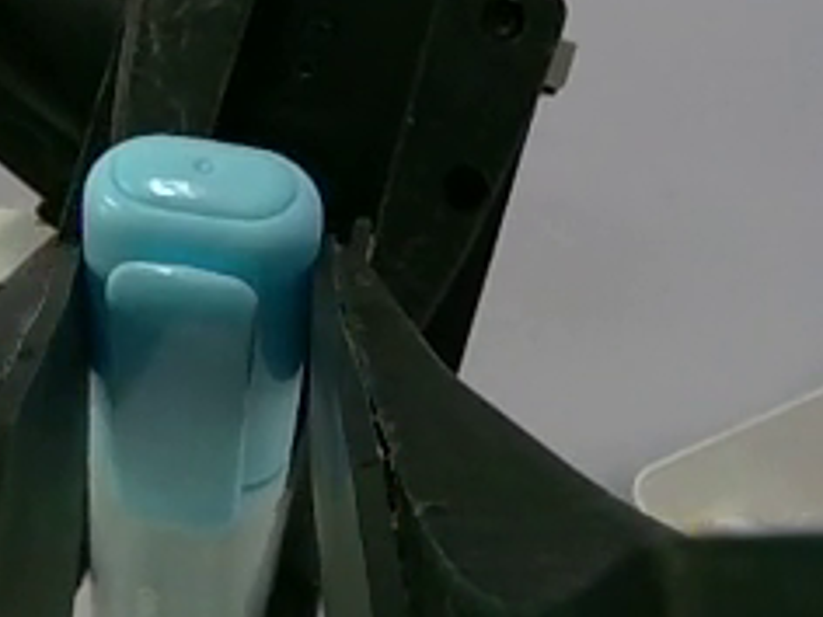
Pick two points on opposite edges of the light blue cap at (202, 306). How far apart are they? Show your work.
True size ≈ 4.1 cm
Edge pixels: (202, 141), (202, 528)
Apparent size = 528 - 141 = 387 px
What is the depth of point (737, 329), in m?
0.716
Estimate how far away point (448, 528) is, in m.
0.076
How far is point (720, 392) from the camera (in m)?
0.726
